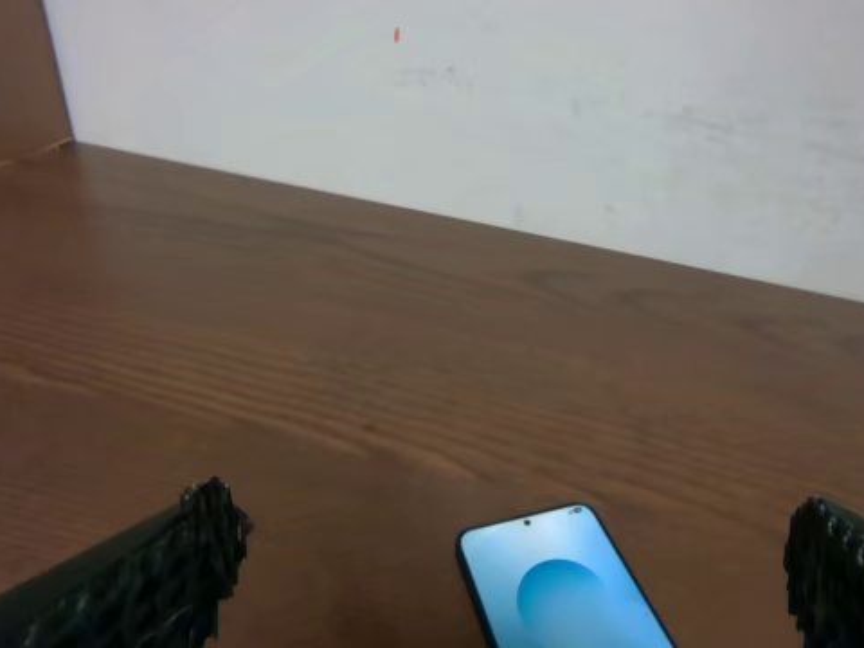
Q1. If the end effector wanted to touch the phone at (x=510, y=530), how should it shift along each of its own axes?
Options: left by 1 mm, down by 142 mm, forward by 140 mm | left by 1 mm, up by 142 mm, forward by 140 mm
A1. left by 1 mm, down by 142 mm, forward by 140 mm

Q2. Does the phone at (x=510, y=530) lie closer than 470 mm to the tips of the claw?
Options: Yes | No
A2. Yes

